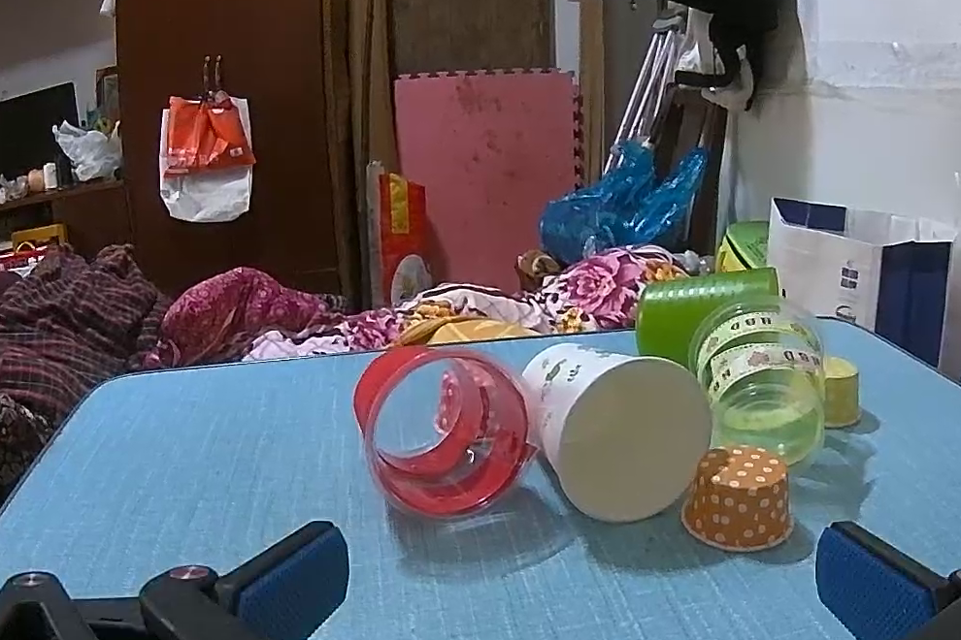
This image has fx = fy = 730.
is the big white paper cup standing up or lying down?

lying on its side

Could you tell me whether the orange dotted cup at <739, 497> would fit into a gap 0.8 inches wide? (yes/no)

no

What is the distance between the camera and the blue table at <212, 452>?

~14.0 inches

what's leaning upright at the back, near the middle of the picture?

it's a pink foam mat with jagged interlocking edges.

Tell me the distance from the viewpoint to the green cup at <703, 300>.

~16.6 inches

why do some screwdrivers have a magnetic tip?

it holds a steel screw on the tip so it's easier to place and drive.

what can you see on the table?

there's a red and clear plastic cup, a white paper cup, green and clear cups, and small orange and yellow paper cups.

